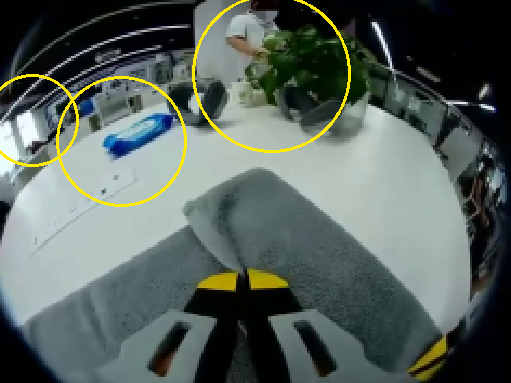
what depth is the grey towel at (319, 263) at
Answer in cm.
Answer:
11.2 cm
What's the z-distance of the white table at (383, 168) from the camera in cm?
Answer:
24.3 cm
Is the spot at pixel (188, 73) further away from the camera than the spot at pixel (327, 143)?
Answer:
yes
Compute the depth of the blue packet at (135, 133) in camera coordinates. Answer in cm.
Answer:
29.2 cm
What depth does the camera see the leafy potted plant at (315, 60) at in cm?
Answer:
28.2 cm
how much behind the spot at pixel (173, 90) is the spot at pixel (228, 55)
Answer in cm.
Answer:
169.1 cm
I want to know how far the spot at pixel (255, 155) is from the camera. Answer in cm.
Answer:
25.1 cm
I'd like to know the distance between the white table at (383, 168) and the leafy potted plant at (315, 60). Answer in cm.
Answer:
28.6 cm
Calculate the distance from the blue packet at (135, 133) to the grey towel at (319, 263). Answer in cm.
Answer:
39.5 cm
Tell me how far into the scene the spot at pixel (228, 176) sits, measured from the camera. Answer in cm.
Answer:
21.2 cm
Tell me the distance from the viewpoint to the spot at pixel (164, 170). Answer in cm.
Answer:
22.4 cm
